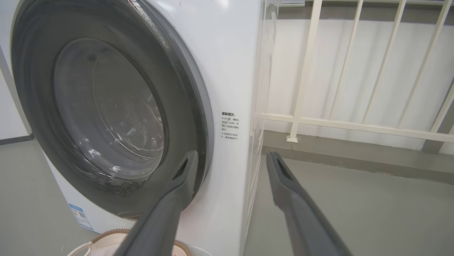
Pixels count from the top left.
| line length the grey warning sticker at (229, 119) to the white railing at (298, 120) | 101.0 centimeters |
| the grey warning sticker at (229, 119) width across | 3.4 centimeters |
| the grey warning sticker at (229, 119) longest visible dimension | 4.9 centimeters |
